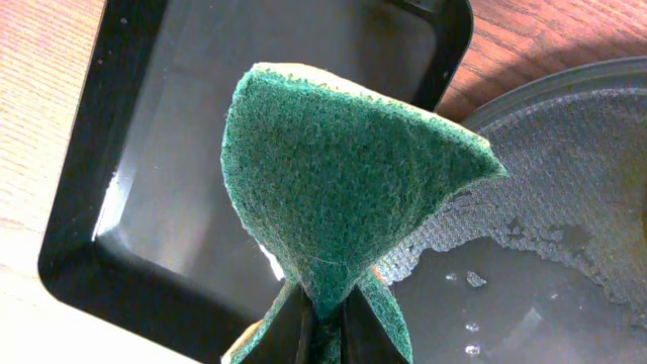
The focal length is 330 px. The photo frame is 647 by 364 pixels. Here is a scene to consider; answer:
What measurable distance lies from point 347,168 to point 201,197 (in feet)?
0.62

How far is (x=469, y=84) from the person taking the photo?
0.695 feet

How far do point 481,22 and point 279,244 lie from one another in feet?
0.66

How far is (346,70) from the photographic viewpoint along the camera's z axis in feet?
0.70

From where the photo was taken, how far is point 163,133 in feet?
0.76

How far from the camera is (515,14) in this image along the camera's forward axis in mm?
202

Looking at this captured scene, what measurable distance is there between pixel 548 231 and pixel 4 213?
0.41 m

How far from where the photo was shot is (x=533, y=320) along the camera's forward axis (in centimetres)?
24.0

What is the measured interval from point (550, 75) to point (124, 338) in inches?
14.26

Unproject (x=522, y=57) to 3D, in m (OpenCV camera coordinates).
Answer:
(0.125, -0.080, 0.207)

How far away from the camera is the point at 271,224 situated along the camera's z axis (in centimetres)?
8.4

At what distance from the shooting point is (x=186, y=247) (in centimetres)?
24.8

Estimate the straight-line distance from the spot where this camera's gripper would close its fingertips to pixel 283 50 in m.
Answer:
0.17

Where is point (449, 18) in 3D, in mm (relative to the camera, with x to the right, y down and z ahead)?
(71, -93, 186)

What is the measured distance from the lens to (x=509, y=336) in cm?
24.4

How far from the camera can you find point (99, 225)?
24.4 centimetres

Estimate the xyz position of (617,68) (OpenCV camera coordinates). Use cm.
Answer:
(17.1, -6.7, 19.1)

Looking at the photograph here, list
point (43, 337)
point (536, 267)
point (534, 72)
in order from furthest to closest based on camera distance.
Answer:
1. point (43, 337)
2. point (536, 267)
3. point (534, 72)

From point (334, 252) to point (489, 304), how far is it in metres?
0.21

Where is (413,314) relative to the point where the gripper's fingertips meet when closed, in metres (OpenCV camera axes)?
(0.067, 0.066, 0.150)

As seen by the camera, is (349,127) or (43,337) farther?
(43,337)

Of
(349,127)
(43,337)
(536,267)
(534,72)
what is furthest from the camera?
(43,337)

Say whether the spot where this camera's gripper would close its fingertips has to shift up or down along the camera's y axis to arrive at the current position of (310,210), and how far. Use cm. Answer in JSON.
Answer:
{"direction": "up", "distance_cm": 2.7}

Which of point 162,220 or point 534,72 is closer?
point 534,72

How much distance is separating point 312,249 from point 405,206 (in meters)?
0.03

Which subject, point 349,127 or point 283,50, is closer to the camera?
point 349,127

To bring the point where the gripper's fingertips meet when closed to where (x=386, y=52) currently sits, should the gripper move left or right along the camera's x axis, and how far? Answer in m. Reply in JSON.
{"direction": "right", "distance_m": 0.040}
